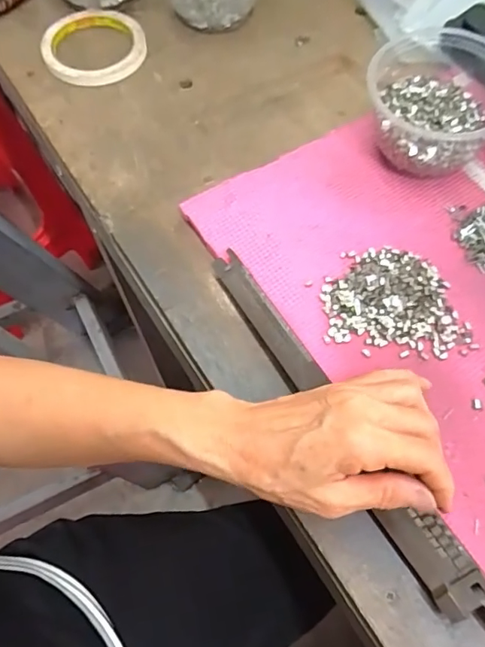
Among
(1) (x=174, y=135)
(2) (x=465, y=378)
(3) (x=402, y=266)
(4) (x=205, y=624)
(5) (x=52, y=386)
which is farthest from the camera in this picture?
(1) (x=174, y=135)

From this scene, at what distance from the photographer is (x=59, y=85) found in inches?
20.41

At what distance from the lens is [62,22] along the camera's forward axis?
0.545 m

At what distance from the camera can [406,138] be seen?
41.6 cm

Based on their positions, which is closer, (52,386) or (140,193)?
(52,386)

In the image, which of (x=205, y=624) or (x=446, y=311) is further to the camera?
(x=205, y=624)

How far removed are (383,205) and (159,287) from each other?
0.638 ft

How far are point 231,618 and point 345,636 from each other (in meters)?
0.531

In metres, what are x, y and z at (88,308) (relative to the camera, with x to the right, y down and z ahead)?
(-0.313, -0.026, 1.057)

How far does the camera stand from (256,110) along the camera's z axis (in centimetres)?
50.1

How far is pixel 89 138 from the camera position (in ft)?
1.594

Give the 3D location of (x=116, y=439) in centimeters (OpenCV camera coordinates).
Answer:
(-7.5, 7.0, 29.6)

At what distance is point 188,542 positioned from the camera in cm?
49.1

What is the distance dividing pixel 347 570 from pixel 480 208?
0.978 feet

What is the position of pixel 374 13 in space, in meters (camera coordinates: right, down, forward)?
(0.136, -0.310, 0.555)

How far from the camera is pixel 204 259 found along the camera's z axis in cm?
41.5

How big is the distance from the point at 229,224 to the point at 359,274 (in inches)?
4.40

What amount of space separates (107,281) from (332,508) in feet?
3.540

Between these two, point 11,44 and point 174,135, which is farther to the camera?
point 11,44

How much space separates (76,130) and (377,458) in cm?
40.4

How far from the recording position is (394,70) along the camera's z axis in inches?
17.39

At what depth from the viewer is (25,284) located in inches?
36.95

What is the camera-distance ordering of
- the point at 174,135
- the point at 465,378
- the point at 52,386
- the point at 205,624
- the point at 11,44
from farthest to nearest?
the point at 11,44, the point at 174,135, the point at 205,624, the point at 465,378, the point at 52,386
